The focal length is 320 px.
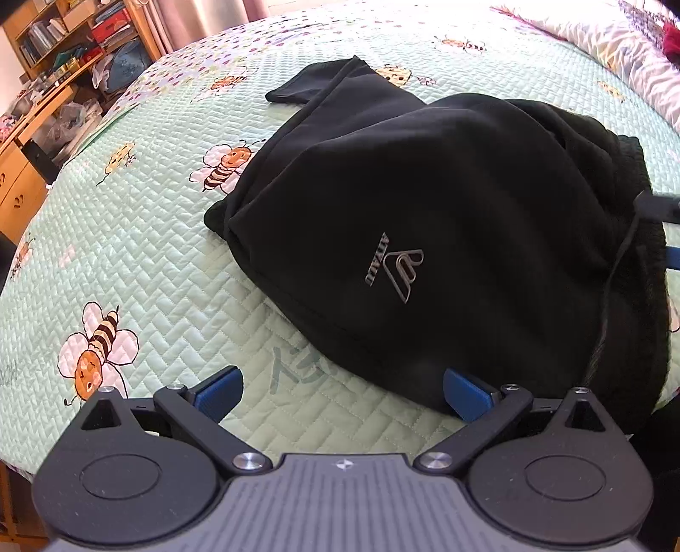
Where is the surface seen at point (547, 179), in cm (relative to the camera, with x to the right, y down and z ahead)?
(13.5, -7.5, 17.1)

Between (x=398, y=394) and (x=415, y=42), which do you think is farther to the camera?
(x=415, y=42)

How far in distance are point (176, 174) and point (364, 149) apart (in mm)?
350

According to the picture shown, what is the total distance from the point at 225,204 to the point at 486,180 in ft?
0.84

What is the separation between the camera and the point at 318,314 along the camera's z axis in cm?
22.3

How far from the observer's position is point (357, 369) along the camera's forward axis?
225mm

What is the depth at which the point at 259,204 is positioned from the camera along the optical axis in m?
0.23

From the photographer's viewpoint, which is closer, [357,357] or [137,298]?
[357,357]

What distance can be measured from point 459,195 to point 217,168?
13.57 inches

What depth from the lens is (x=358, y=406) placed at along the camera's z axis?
22.4 cm

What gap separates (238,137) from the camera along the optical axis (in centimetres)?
42.7

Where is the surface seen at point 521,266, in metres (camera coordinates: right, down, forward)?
(0.108, -0.016, 0.173)

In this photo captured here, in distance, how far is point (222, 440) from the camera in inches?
2.69

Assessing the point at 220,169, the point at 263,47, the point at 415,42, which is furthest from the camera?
the point at 263,47

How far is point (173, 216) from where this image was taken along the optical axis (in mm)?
358

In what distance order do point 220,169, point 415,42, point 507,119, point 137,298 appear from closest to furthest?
point 507,119 → point 137,298 → point 220,169 → point 415,42

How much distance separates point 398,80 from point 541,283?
0.46m

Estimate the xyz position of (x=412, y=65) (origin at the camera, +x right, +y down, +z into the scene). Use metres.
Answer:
(0.129, -0.441, 0.491)

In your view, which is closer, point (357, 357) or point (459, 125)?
point (459, 125)

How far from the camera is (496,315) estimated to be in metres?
0.18

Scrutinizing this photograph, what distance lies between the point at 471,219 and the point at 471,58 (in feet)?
1.92

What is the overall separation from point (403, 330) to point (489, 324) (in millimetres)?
54

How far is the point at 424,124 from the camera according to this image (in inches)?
7.33
